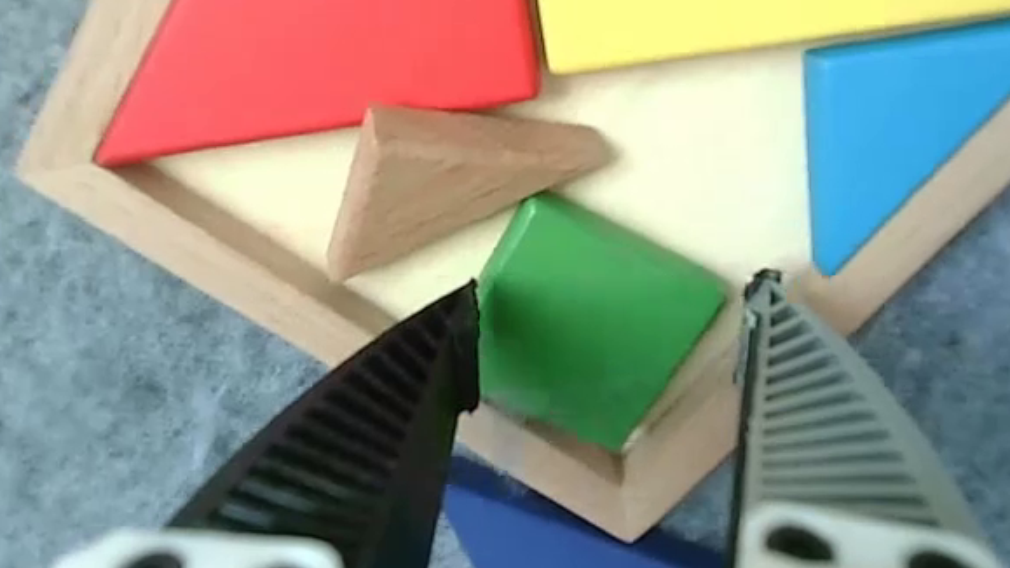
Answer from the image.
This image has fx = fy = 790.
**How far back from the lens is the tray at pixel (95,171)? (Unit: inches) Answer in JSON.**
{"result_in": 4.8}

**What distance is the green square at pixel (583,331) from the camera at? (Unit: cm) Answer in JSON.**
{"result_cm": 12.8}

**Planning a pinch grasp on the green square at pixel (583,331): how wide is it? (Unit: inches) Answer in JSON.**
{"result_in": 1.4}

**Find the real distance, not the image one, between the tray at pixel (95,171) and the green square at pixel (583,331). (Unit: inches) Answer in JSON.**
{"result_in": 3.1}

